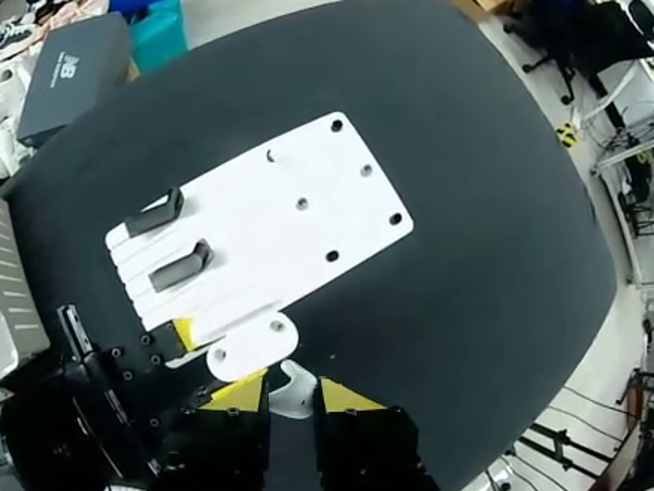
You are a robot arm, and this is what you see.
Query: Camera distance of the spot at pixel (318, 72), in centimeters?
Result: Approximately 35.6 cm
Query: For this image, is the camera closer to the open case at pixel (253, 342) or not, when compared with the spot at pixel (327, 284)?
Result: Yes
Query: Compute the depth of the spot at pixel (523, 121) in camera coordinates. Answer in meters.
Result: Approximately 0.415 m
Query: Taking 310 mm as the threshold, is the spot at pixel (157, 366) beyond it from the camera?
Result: No
